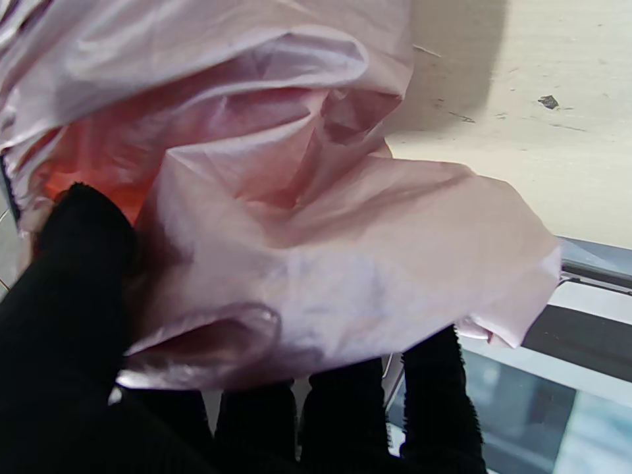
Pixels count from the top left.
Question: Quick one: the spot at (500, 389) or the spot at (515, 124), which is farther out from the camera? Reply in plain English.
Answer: It would be the spot at (500, 389).

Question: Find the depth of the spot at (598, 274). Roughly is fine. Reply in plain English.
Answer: The depth is 48 centimetres.

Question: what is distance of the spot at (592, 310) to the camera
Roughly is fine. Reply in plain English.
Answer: Looks like 47 centimetres.

